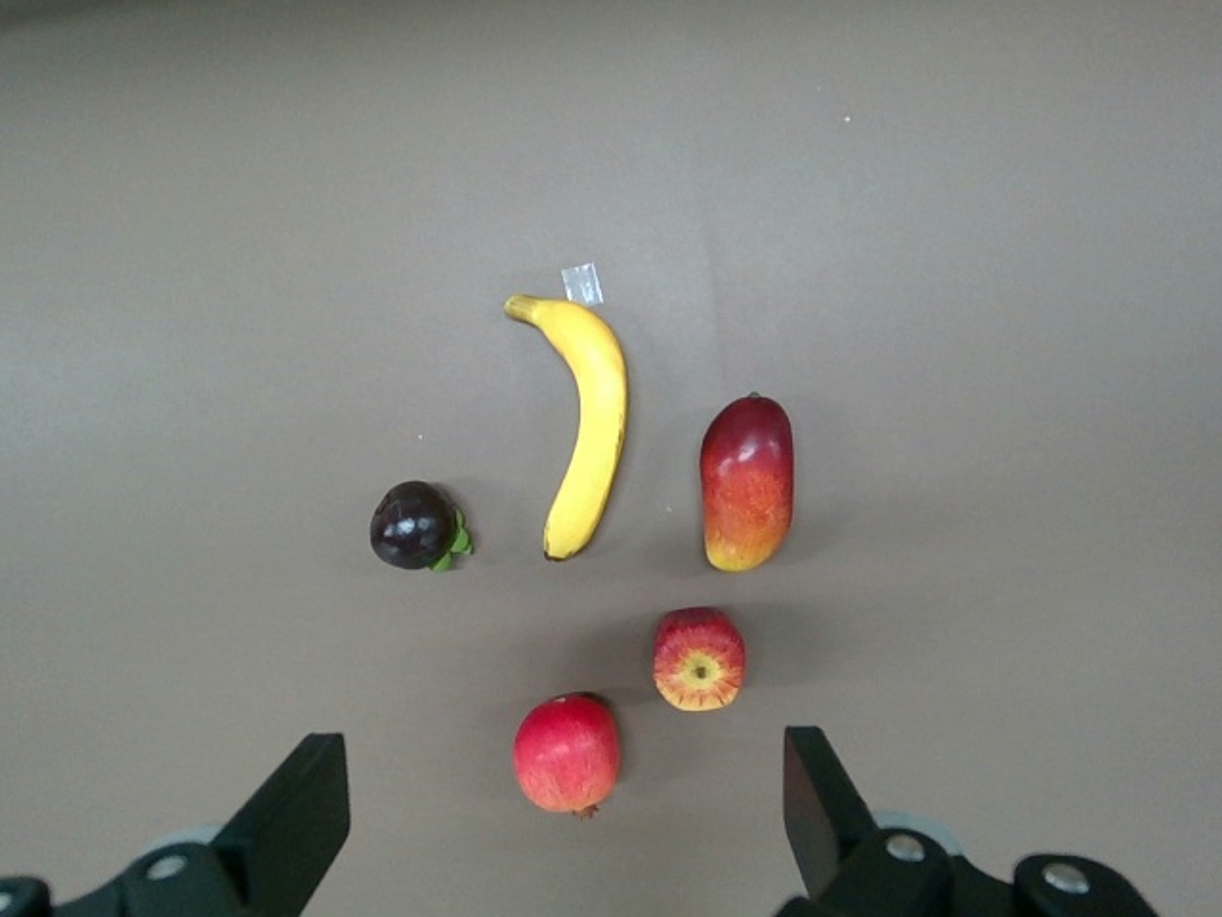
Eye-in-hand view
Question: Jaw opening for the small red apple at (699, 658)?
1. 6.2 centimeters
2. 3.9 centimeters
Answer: 1

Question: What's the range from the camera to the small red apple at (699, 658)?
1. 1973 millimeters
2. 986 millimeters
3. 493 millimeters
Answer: 3

